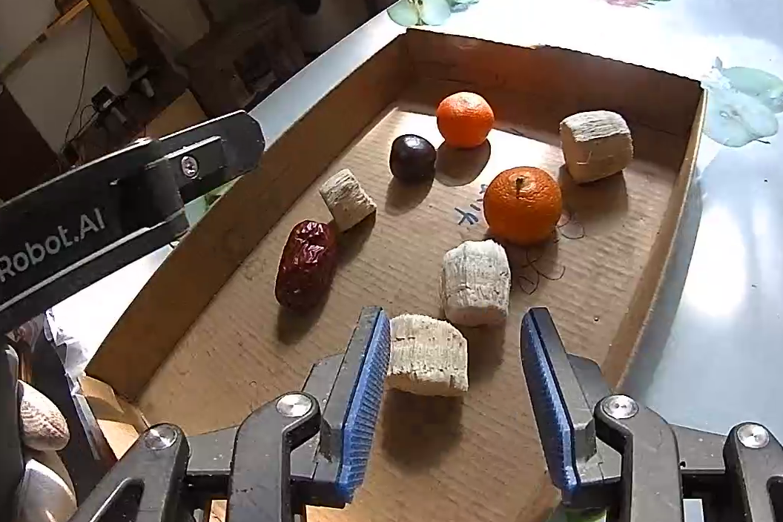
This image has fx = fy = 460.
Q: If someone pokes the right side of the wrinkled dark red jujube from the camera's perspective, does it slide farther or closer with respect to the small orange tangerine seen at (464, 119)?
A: Farther
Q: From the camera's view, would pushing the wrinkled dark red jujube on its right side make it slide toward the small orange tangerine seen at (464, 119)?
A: No
